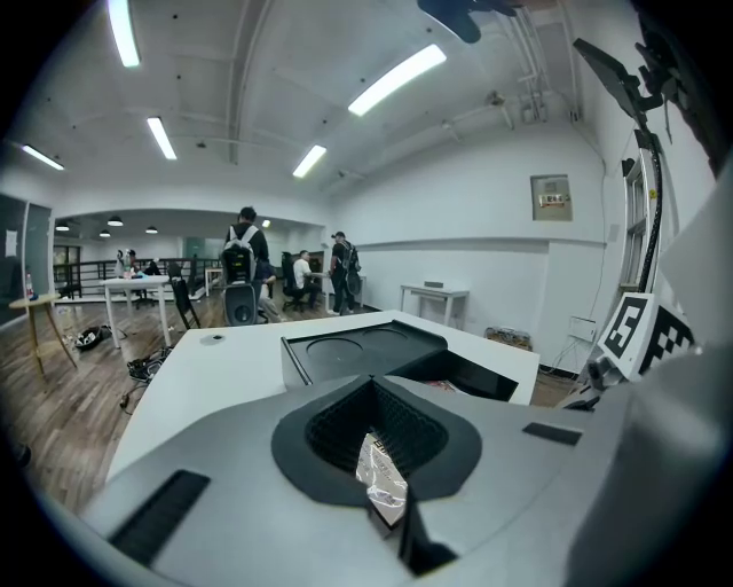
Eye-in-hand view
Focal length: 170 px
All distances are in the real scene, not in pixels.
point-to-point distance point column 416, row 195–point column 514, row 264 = 1.8 meters
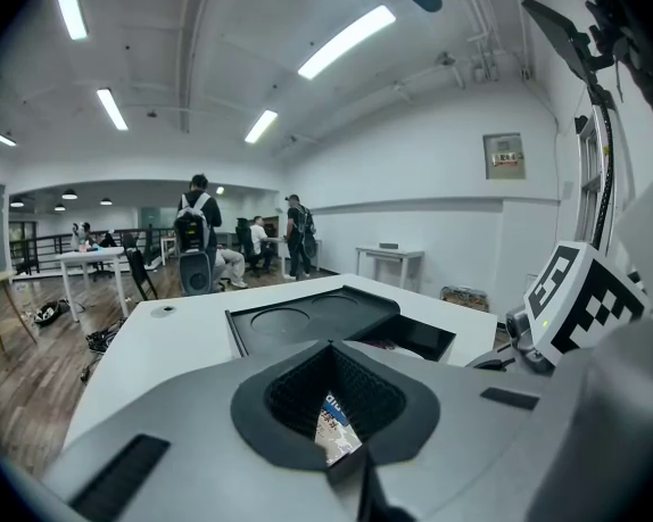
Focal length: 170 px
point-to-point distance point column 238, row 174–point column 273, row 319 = 4.7 meters
